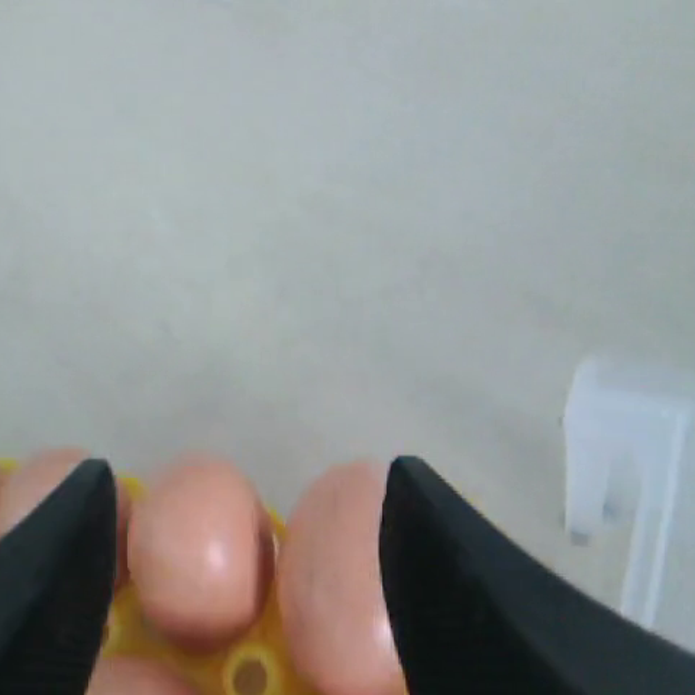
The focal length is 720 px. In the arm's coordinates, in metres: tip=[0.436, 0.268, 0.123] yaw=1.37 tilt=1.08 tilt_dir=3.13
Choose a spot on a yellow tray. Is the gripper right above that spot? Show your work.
Yellow tray: at (255, 666)
Where the gripper would land: (338, 660)
Error right in the image ~ -0.025 m
Error up in the image ~ 0.004 m
Image right, in the arm's axes = (cos(yaw), sin(yaw)) = (cos(1.37), sin(1.37)) = (0.199, 0.980)
Image up, in the arm's axes = (-sin(yaw), cos(yaw)) = (-0.980, 0.199)
Move = error right * image right + error up * image up = -0.025 * (0.199, 0.980) + 0.004 * (-0.980, 0.199) = (-0.009, -0.024) m
Goal = tip + move = (0.436, 0.268) + (-0.009, -0.024) = (0.427, 0.244) m
Length of the move = sqrt((-0.009)**2 + (-0.024)**2) = 0.026 m
Lined up (within 0.02 m)? 0.026 >= 0.02, so no
